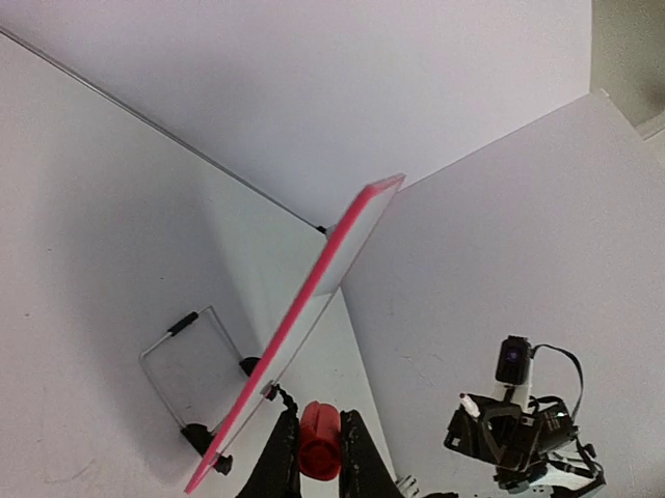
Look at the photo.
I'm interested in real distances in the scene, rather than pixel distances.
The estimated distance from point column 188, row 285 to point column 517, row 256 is 74 cm.
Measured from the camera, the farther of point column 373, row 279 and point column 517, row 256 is point column 373, row 279.
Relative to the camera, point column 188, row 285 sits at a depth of 47 cm.
